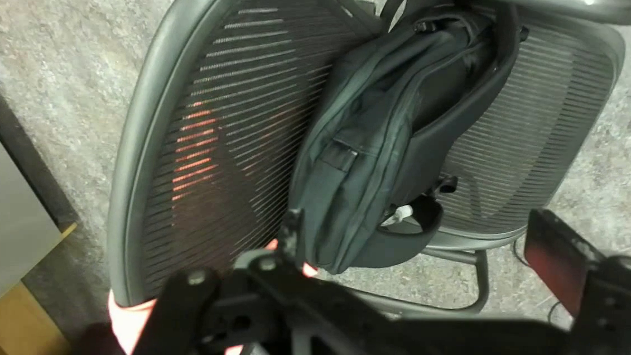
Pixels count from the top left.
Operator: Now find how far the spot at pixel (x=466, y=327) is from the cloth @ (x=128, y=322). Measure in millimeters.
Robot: 366
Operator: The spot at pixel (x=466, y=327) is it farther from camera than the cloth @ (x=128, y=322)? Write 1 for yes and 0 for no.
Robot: 0
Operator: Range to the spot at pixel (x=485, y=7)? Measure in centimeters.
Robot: 56.0
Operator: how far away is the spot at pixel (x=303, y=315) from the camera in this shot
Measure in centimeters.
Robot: 9.1
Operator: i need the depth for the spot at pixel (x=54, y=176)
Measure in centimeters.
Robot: 170.0
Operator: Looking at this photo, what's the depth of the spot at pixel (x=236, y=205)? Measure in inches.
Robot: 16.9
